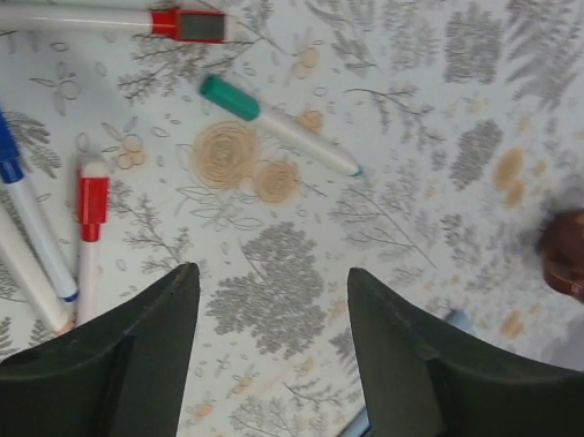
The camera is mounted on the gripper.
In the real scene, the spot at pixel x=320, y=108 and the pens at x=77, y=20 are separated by 0.138 m, point to point.
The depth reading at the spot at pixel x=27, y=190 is 0.193 m.
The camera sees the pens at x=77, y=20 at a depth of 0.179 m.
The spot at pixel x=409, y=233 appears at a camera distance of 0.376 m.
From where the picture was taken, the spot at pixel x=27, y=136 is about 0.189 m away.
